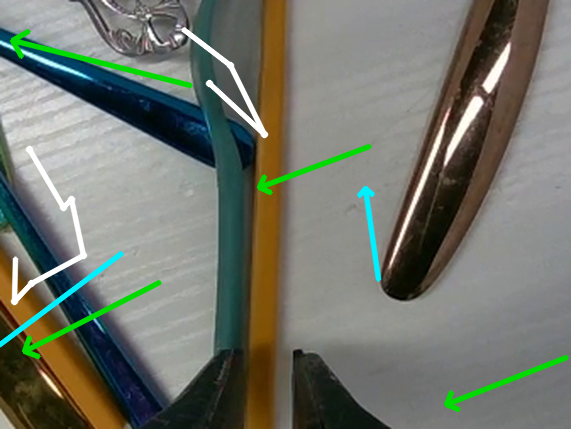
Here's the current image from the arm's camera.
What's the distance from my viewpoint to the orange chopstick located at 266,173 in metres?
Close to 0.152 meters.

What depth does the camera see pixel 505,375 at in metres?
Approximately 0.155 meters.

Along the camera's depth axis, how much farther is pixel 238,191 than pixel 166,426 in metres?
0.055 meters, approximately.

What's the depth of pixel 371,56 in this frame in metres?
That's 0.153 meters.

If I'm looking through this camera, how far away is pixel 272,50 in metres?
Depth: 0.152 meters.

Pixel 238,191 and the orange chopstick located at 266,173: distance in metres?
0.008 meters

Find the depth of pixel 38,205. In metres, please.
Depth: 0.161 meters.

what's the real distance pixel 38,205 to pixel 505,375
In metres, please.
Straight line: 0.119 meters.

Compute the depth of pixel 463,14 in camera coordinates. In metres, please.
Looks like 0.151 meters.

